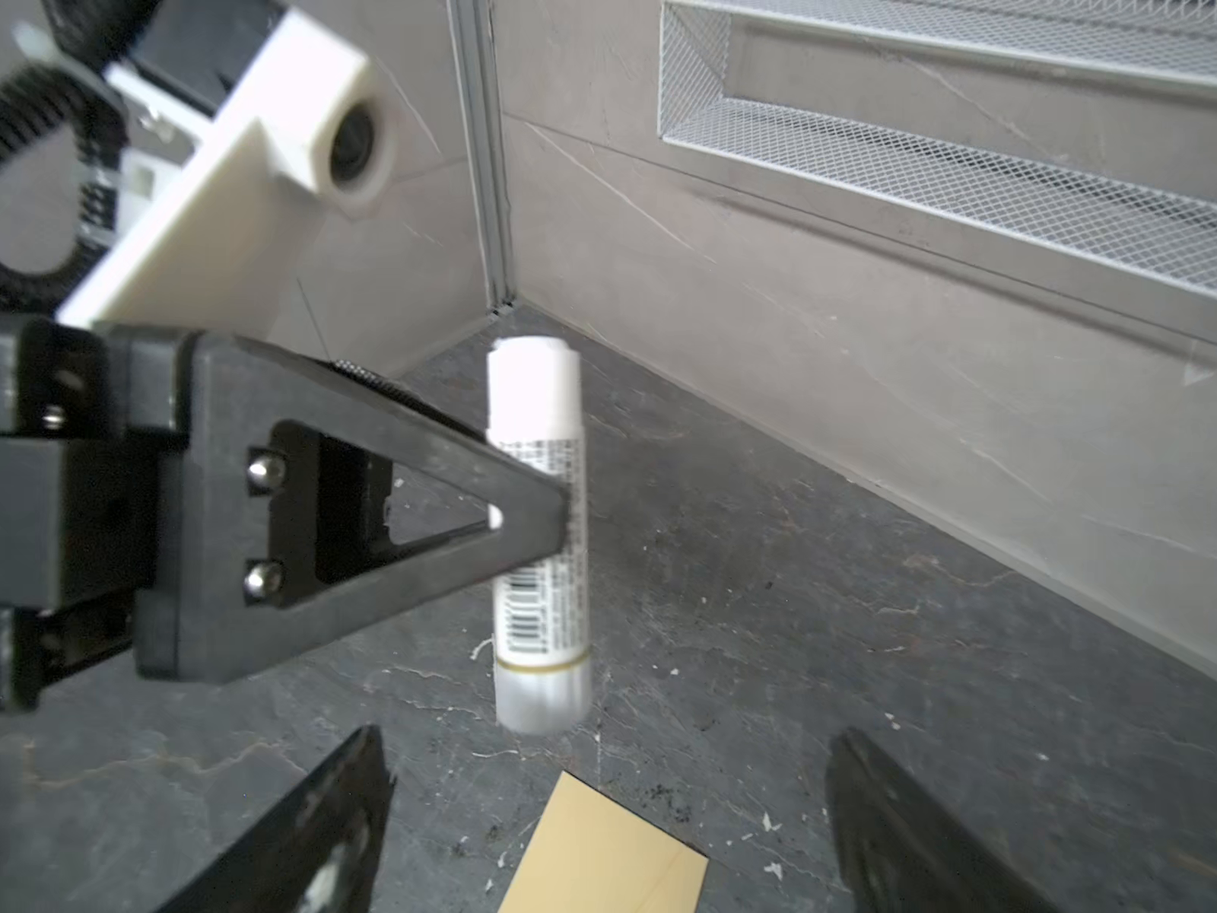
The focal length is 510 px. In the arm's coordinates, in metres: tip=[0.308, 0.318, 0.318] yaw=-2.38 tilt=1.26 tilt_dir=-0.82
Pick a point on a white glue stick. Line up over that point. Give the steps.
White glue stick: at (541, 625)
Where the gripper would land: below the picture
Gap right in the picture ≈ -0.016 m
Gap up in the picture ≈ 0.030 m
Picture right, in the arm's axes = (cos(yaw), sin(yaw)) = (cos(-2.38), sin(-2.38)) = (-0.724, -0.690)
Picture up, in the arm's axes = (-sin(yaw), cos(yaw)) = (0.690, -0.724)
Move = gap right × picture right + gap up × picture up = -0.016 × (-0.724, -0.690) + 0.030 × (0.690, -0.724) = (0.032, -0.011) m
Goal = tip + move = (0.308, 0.318) + (0.032, -0.011) = (0.340, 0.307) m
Length of the move = √(0.032² + (-0.011)²) = 0.034 m
Lined up to begin with (within 0.02 m)? 0.034 ≥ 0.02, so no
